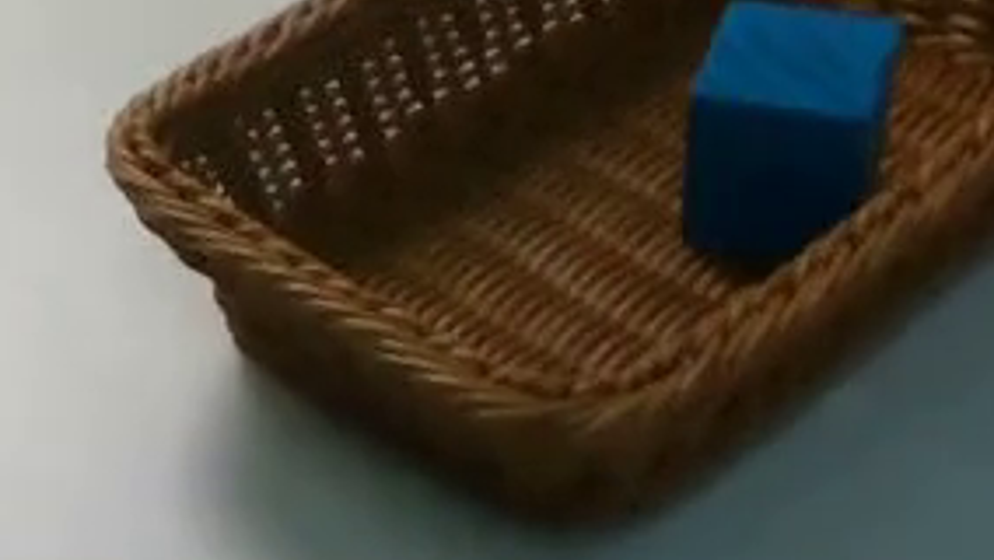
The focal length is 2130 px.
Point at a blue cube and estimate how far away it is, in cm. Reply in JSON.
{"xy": [789, 120], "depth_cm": 58.4}
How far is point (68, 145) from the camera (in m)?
0.69
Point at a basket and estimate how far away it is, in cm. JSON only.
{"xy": [337, 292], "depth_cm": 52.8}
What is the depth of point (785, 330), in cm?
52.4
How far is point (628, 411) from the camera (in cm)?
49.8
